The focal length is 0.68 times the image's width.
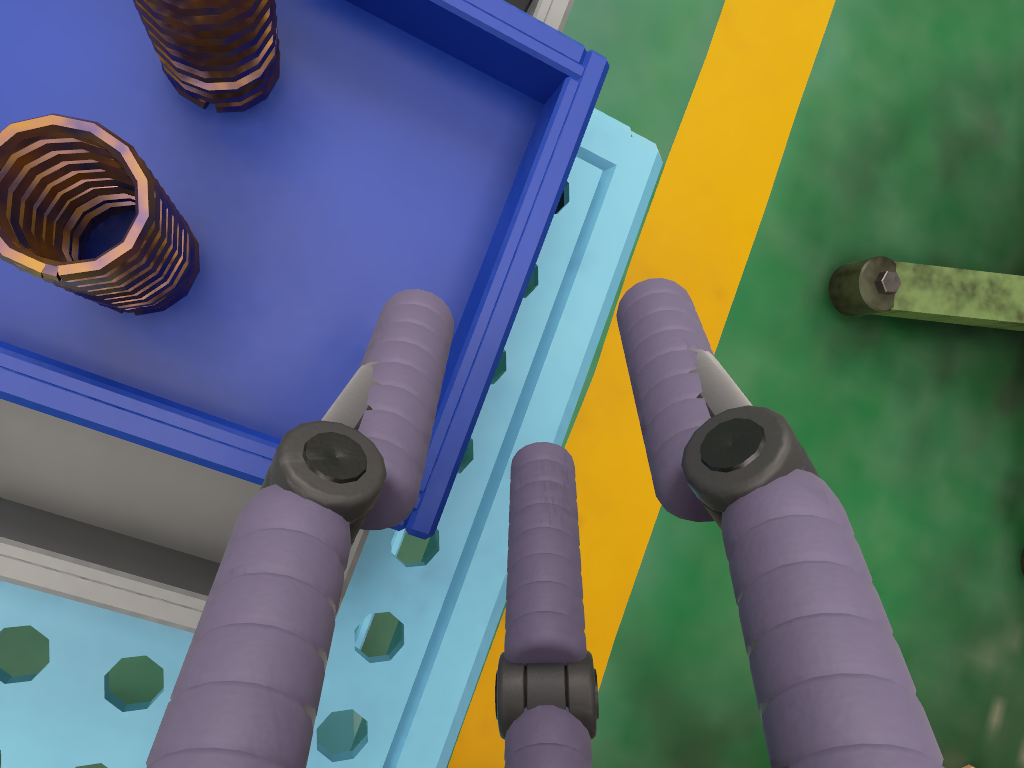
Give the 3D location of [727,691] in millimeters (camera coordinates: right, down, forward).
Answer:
(228, 325, 743)

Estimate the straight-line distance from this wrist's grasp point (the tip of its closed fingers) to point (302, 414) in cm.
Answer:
6.3

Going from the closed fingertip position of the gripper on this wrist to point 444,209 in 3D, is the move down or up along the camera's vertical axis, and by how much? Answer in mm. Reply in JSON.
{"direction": "up", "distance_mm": 47}

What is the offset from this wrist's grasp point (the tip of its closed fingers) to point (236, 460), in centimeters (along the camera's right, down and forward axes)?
(-6.0, 1.1, 1.2)

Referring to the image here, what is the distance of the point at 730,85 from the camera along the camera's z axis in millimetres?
757

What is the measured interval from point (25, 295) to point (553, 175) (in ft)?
0.38

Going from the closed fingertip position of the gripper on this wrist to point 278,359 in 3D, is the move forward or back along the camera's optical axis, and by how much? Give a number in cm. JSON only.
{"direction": "forward", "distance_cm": 3.3}

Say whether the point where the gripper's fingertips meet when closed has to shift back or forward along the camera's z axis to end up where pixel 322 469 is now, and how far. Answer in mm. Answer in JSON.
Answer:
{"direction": "back", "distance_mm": 45}

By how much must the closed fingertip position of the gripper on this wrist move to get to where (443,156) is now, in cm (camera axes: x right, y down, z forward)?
(-2.2, -6.0, 4.4)

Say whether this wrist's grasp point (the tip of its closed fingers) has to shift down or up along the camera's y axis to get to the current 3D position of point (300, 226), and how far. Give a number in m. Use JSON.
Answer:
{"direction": "up", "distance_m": 0.041}

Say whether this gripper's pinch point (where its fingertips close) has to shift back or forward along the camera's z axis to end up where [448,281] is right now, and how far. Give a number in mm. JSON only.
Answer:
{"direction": "forward", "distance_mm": 44}

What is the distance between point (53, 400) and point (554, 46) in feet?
0.42

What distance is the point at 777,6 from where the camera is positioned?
775mm

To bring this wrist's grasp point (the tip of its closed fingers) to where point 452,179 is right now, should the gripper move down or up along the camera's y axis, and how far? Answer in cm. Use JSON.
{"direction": "up", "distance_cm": 5.5}

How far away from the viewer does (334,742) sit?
0.35 metres

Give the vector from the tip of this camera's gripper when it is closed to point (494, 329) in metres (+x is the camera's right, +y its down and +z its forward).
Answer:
(-0.009, -0.016, 0.027)

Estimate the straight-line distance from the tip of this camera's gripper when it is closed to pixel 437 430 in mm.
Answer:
32

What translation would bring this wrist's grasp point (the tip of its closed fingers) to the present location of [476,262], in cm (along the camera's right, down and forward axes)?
(-1.4, -3.4, 4.6)

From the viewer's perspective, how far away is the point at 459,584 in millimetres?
221

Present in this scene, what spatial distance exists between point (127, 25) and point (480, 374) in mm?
109
